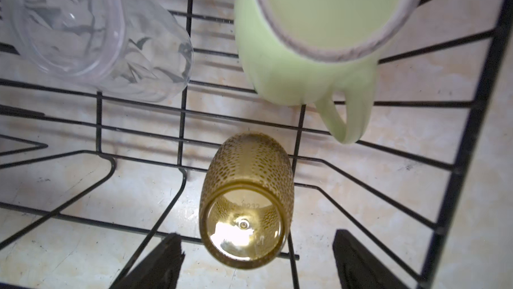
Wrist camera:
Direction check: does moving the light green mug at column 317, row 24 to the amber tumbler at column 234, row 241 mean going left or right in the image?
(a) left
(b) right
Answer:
(a) left
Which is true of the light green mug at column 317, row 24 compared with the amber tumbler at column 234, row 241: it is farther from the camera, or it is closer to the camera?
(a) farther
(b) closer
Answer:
(b) closer
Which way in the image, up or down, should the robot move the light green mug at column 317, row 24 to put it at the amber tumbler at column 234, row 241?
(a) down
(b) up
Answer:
(a) down
